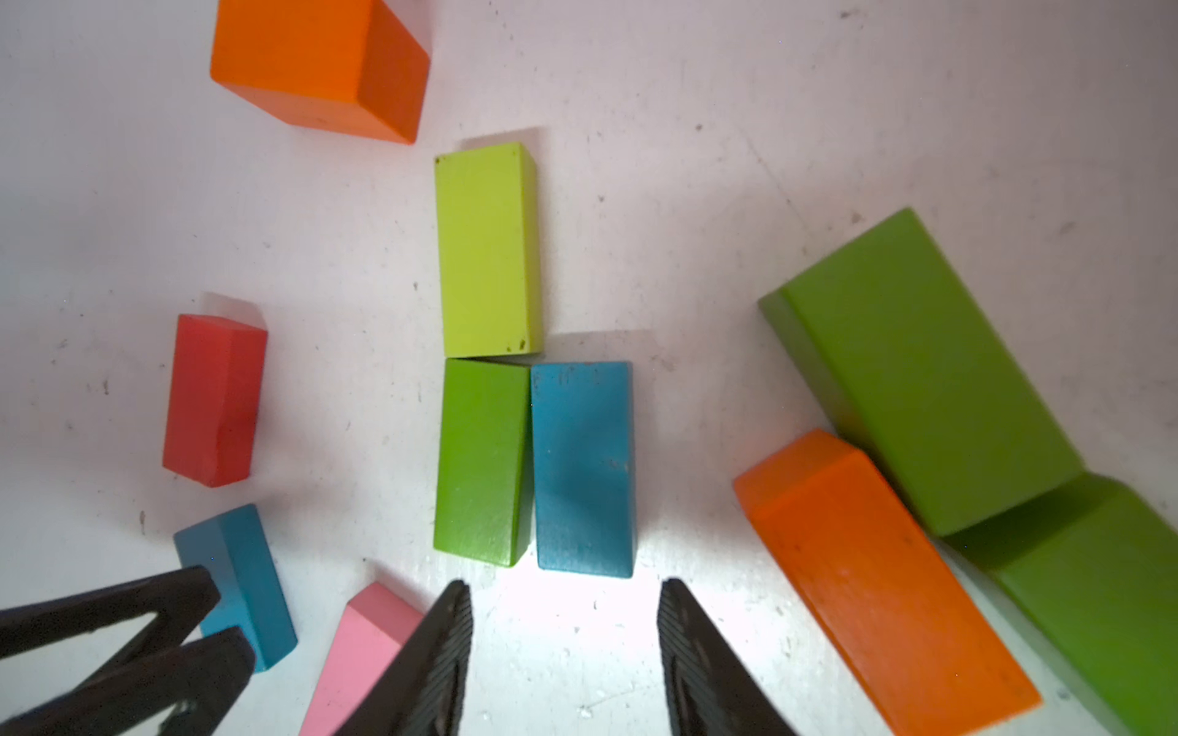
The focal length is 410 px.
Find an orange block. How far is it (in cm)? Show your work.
Position in the image: (939, 673)
Opposite edges: (827, 635), (938, 555)
Span in pixels = sqrt((938 - 827)^2 + (635 - 555)^2) = 137 px
Real span: about 2.9 cm
Depth = focal length * real span / span in pixels = 410 * 2.9 / 137 = 8.7 cm
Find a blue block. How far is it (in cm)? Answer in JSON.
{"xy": [227, 545], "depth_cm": 16.2}
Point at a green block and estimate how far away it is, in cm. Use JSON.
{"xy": [922, 389], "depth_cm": 8.7}
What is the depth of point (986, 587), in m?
0.099
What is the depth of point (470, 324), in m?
0.130
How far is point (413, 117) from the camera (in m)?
0.143
